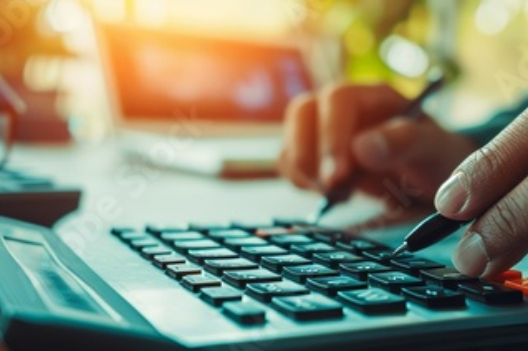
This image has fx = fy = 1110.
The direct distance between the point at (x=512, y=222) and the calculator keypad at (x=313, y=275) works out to 6.1 cm.
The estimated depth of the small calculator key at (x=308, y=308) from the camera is 29.1 cm.
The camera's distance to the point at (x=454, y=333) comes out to 29.5 cm.
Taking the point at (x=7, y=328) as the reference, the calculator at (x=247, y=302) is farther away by 5.2 cm.
